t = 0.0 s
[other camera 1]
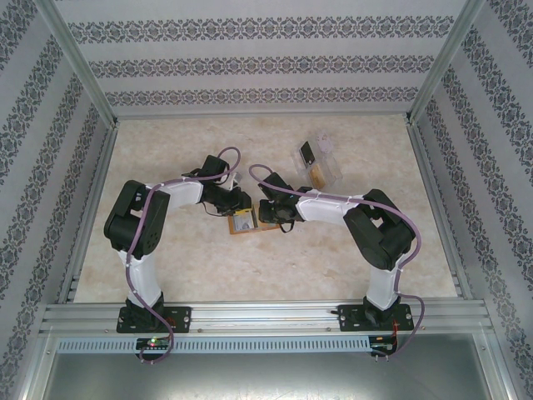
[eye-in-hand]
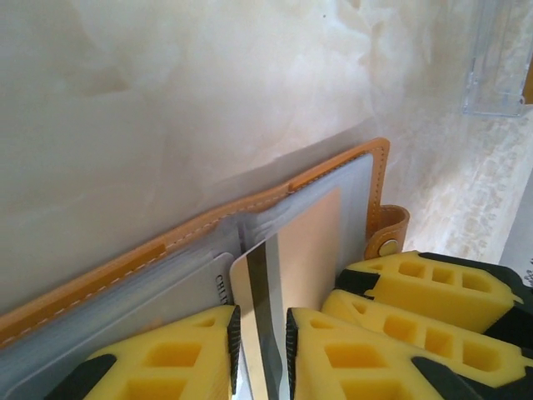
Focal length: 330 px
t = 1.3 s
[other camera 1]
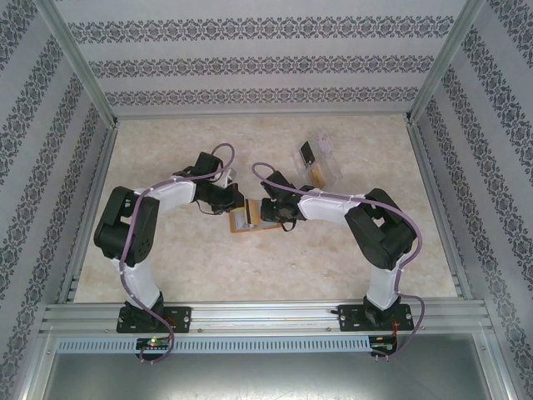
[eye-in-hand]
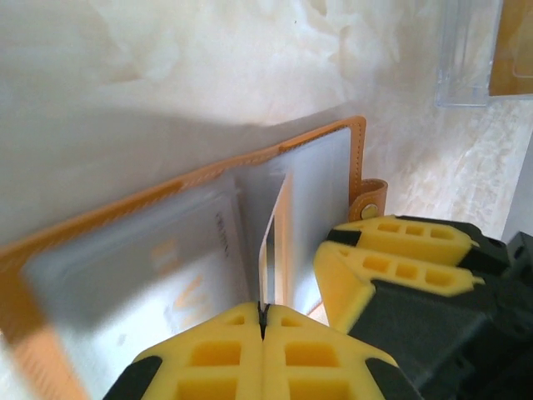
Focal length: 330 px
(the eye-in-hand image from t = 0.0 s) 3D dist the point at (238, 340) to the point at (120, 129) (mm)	63
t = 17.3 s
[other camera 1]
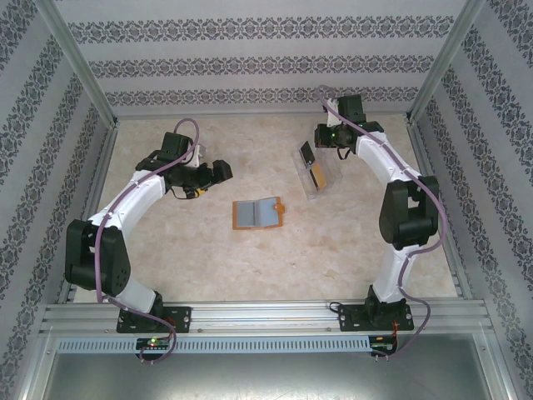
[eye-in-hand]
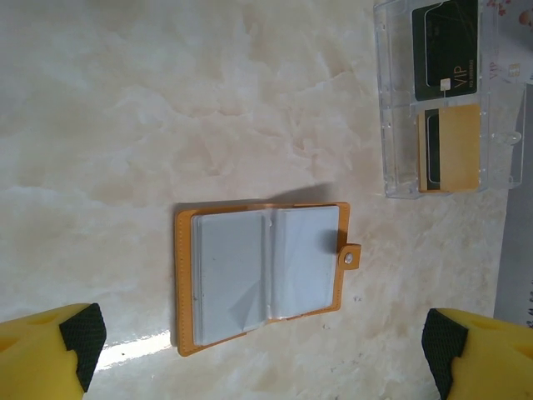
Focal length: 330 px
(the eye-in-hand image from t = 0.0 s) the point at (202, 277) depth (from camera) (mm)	84
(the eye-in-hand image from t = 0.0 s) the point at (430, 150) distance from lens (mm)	194
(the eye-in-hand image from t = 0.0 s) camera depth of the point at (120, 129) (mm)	70
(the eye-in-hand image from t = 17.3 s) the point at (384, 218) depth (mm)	372
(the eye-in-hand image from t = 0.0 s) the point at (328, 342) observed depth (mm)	70
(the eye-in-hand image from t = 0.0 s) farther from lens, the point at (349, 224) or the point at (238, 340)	point at (349, 224)
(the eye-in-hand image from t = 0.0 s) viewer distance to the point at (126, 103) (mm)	69
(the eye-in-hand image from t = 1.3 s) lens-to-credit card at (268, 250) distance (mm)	143
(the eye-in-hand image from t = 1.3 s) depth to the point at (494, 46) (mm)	214
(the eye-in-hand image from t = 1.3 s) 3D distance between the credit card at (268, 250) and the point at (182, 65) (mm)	81
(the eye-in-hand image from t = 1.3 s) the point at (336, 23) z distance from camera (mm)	142
